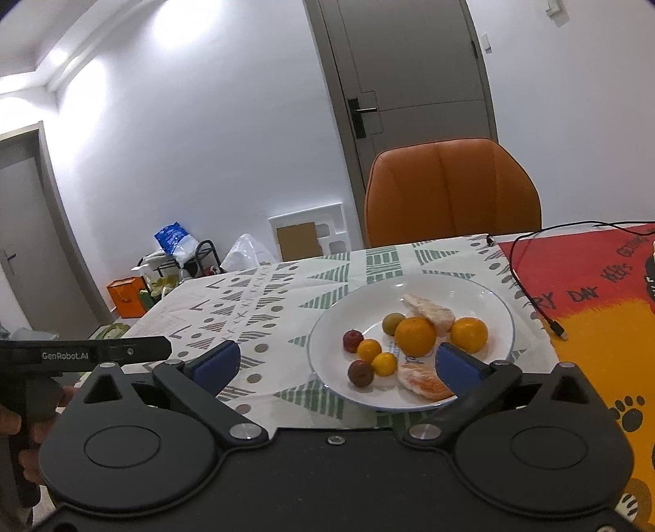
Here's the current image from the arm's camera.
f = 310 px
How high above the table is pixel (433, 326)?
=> 3.6 cm
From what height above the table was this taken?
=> 23.0 cm
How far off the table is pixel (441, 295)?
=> 2.6 cm
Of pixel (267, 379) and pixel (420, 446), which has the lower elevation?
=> pixel (267, 379)
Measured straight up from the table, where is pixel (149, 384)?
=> 18.1 cm
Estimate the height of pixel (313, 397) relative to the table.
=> 0.0 cm
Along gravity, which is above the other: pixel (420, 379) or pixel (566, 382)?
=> pixel (566, 382)
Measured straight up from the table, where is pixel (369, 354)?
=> 2.1 cm
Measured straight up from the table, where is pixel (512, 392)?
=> 15.6 cm
